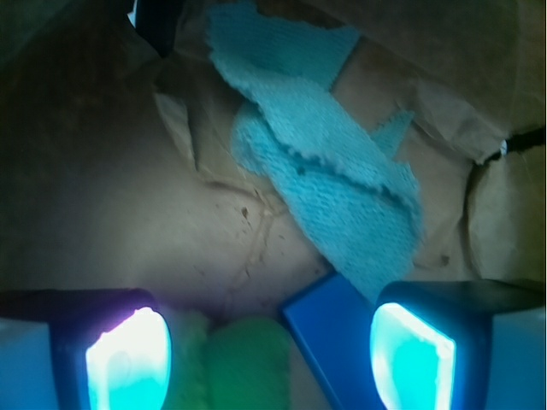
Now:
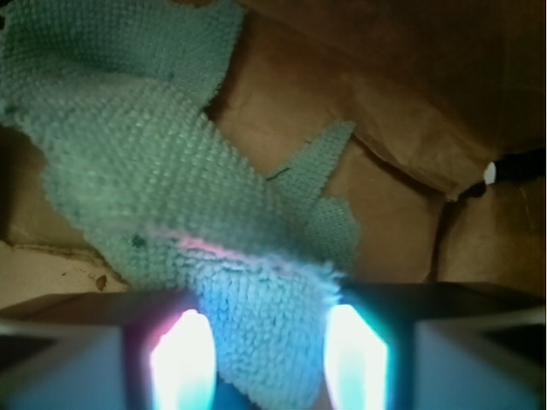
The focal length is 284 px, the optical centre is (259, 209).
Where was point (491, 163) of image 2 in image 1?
[503, 141]
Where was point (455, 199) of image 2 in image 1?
[482, 163]
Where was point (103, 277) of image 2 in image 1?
[244, 208]
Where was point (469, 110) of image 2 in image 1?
[492, 106]
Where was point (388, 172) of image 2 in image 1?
[434, 148]
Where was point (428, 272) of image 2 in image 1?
[461, 214]
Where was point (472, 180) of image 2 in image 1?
[493, 150]
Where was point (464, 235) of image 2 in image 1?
[486, 188]
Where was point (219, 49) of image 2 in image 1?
[335, 57]
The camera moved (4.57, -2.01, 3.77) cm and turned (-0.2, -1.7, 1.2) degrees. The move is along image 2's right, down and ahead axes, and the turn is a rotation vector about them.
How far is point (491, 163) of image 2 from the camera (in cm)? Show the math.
Match in image 1: (503, 141)
Lens distortion: too large to triangulate
Depth ≈ 7.2 cm
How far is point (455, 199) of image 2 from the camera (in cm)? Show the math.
Match in image 1: (482, 163)
Lens distortion: too large to triangulate
Depth ≈ 7.7 cm
